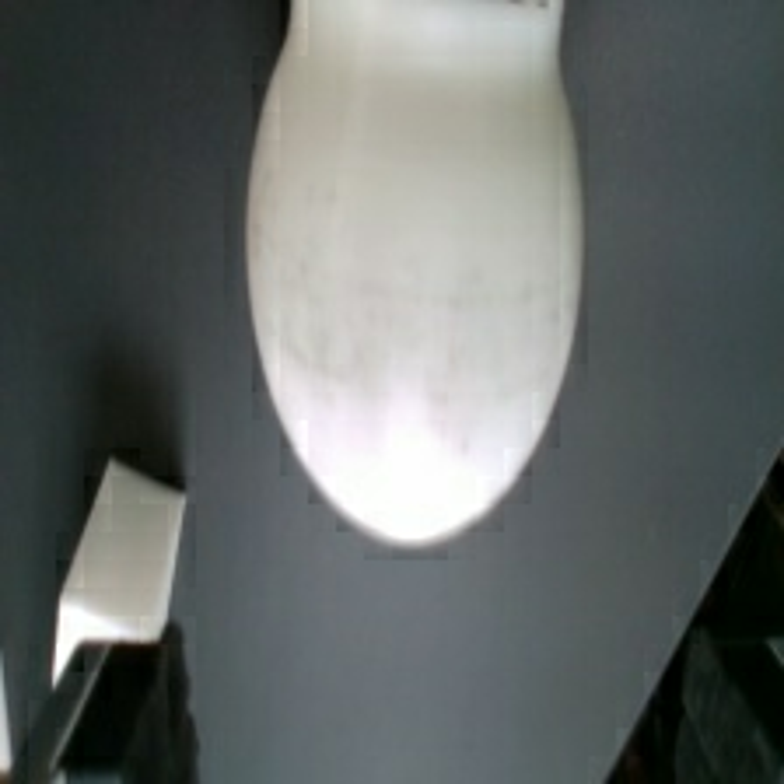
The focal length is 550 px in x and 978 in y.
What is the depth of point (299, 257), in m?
0.082
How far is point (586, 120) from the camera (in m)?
0.131
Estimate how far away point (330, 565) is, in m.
0.166
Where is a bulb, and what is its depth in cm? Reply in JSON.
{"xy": [414, 211], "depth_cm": 7.8}
